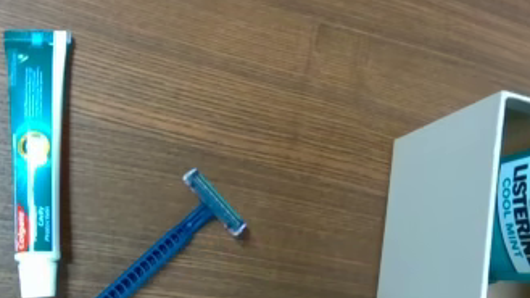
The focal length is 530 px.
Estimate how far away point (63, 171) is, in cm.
28.2
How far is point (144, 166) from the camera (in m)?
0.295
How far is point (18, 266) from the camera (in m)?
0.270
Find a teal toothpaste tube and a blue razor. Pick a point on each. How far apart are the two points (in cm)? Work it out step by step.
Teal toothpaste tube: at (34, 45), depth ~ 27.8 cm
Blue razor: at (213, 210), depth ~ 29.1 cm
Offset in the image plane ~ 12.9 cm
Depth offset = 29.1 - 27.8 = 1.3 cm
Straight-line distance = sqrt(offset in the image plane**2 + depth offset**2) = sqrt(12.9**2 + 1.3**2) = 13.0 cm
